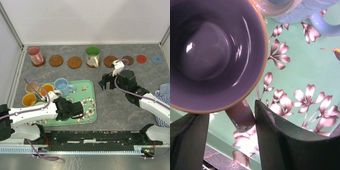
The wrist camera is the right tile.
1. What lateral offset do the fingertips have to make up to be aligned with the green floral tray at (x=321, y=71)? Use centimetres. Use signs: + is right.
+14.8
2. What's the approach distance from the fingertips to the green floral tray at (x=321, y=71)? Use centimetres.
9.6
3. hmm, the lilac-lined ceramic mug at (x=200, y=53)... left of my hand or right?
left
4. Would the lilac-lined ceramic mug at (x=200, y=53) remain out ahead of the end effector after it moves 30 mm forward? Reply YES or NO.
NO.
